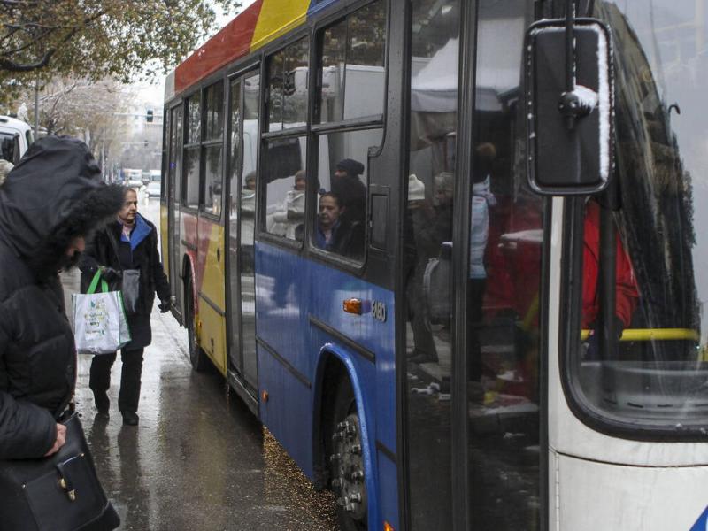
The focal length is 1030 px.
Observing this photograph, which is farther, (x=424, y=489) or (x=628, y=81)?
(x=424, y=489)

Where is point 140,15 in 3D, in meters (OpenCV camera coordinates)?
(-4.32, -5.06, 20.89)

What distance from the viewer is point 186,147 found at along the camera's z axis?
31.4ft

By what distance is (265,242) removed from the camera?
5.84 m

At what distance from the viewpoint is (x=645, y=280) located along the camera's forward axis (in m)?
2.63

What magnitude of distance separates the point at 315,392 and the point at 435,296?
159cm

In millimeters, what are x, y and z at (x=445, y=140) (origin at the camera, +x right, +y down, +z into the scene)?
(289, -395, 3258)

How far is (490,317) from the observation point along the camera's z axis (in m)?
2.95

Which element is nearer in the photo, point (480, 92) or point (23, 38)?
point (480, 92)

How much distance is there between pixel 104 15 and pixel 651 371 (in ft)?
66.3

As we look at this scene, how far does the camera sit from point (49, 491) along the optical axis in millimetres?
3035

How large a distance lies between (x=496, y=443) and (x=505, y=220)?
63 cm

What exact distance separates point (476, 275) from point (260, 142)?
10.6 feet

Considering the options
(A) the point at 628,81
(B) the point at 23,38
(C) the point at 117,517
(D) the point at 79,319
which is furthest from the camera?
(B) the point at 23,38

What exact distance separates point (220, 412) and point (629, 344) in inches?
219

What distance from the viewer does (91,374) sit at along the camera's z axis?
7523mm

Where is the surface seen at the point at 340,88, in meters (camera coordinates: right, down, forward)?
(-0.06, -0.77, 4.49)

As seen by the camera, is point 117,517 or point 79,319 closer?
point 117,517

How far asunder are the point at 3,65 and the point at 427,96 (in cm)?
1892

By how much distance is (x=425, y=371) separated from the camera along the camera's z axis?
3.38m

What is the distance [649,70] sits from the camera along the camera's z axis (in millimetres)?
2607

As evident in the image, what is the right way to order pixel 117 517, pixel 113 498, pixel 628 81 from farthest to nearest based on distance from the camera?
pixel 113 498
pixel 117 517
pixel 628 81

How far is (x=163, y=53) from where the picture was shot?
22.3 metres
